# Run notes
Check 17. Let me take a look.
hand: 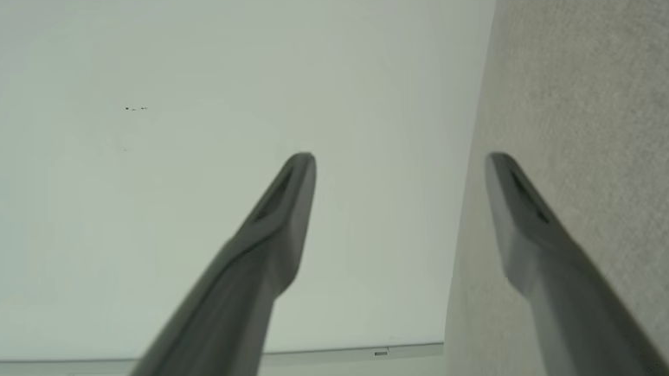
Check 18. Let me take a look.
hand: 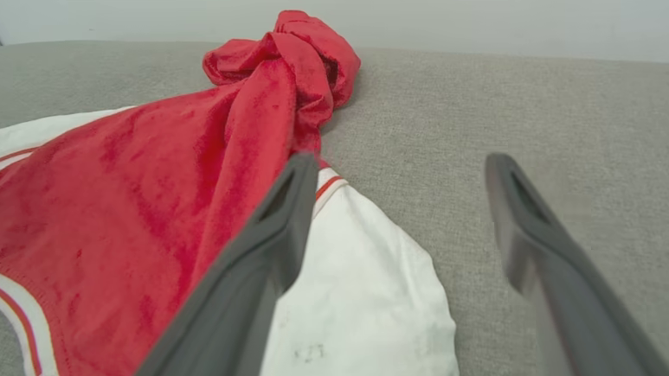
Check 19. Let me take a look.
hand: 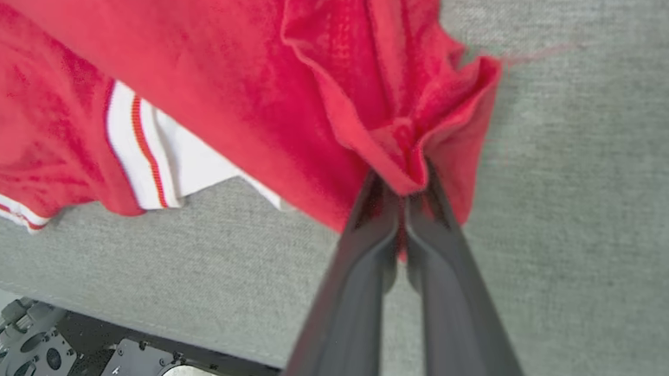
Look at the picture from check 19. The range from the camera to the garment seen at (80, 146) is 6.9in.
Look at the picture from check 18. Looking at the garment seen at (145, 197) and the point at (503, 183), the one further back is the garment seen at (145, 197).
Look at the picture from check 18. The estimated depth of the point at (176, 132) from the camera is 12.8in.
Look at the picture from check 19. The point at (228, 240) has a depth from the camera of 6.5in.
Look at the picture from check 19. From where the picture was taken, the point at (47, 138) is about 6.9in away.
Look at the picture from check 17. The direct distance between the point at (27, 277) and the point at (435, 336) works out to 39.4in.
